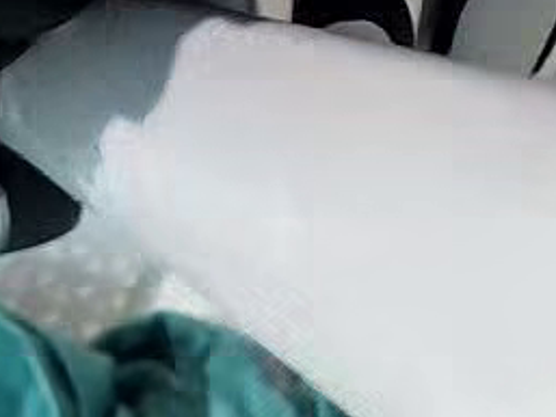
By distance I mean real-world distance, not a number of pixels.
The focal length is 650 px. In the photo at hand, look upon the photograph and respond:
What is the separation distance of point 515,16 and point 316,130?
0.190ft

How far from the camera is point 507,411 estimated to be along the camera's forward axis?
1.84 inches

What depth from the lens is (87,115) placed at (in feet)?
0.25

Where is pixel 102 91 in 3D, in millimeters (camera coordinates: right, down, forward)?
(-19, -13, 73)

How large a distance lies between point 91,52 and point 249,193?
0.090ft

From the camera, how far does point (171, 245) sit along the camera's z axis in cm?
7.1

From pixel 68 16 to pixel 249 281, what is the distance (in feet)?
0.11

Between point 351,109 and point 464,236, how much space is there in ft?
0.05

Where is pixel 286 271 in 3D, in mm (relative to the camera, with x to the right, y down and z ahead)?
(1, 6, 60)

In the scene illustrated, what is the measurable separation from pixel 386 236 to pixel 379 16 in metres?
0.06

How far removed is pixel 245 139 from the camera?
6.1cm

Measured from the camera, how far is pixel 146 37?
0.230ft

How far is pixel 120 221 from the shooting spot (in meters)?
0.08

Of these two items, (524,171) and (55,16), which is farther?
(55,16)

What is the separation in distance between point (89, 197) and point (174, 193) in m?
0.02

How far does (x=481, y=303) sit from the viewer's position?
0.155 ft

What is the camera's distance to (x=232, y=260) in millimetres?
65

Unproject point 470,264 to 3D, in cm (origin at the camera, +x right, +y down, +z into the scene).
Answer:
(1.4, 0.4, 4.7)

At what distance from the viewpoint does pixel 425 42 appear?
0.11 m
